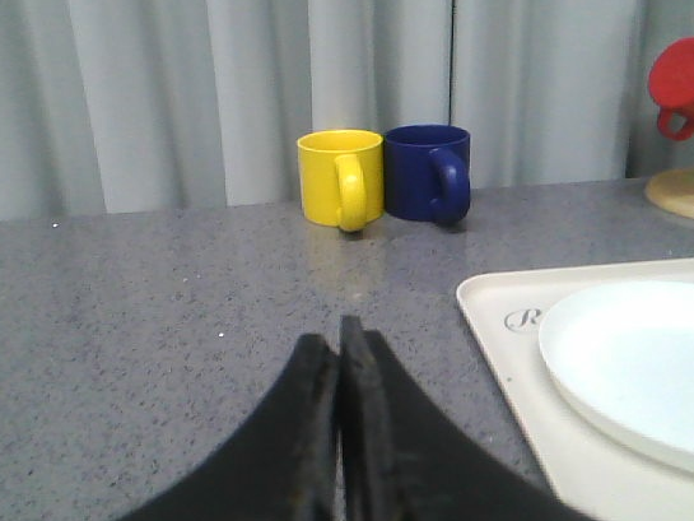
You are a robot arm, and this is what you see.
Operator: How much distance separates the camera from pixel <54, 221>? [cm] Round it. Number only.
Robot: 70
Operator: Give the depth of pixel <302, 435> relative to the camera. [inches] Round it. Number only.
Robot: 3
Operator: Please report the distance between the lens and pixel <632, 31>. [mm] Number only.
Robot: 648
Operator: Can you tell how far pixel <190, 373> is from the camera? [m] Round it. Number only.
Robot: 0.41
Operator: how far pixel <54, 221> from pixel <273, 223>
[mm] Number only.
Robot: 255
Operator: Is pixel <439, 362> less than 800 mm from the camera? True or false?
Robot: True.
